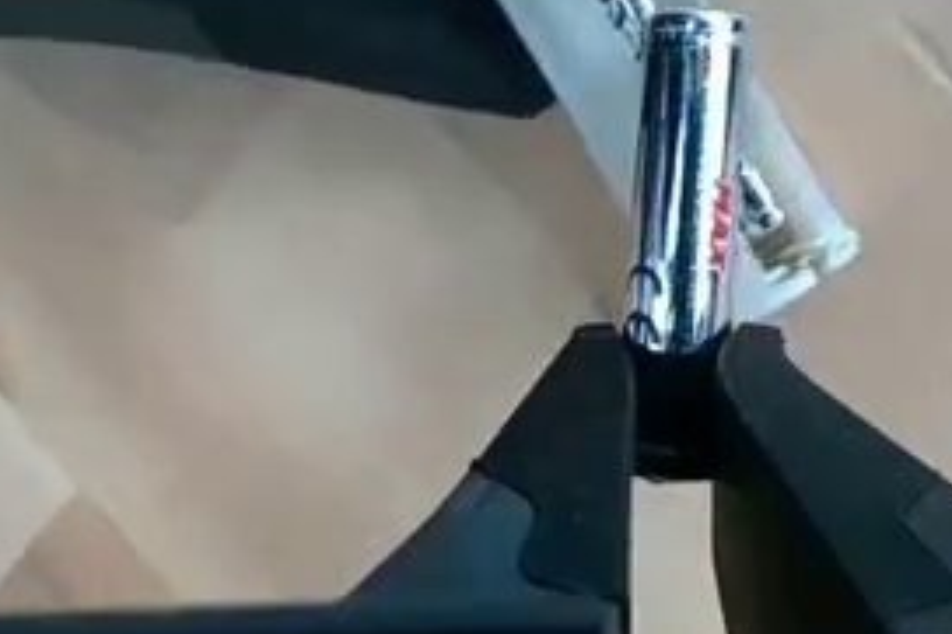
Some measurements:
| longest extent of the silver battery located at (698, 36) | 0.03 metres |
